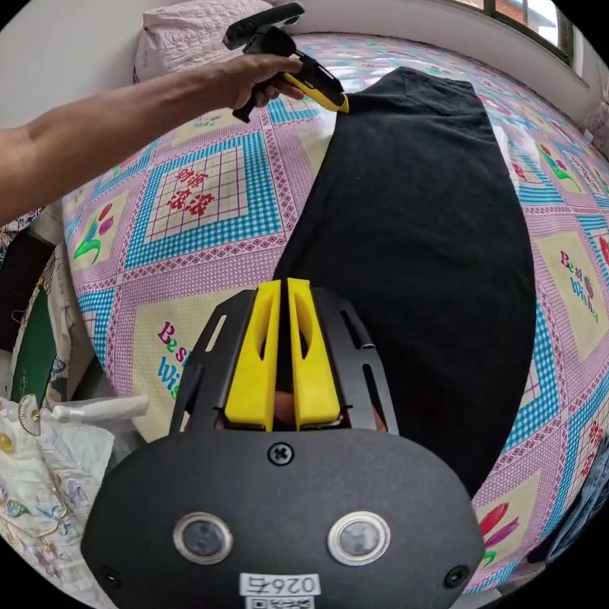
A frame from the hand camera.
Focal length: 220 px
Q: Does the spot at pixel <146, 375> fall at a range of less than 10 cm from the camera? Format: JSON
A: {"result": false}
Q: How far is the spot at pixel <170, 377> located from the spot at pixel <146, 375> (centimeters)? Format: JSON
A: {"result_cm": 4.2}
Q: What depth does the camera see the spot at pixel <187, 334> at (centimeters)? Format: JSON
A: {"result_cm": 22.6}
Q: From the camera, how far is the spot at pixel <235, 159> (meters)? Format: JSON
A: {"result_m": 0.315}
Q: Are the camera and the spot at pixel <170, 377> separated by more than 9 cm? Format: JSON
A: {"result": true}
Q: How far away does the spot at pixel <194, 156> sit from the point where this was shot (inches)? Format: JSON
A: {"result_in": 13.4}
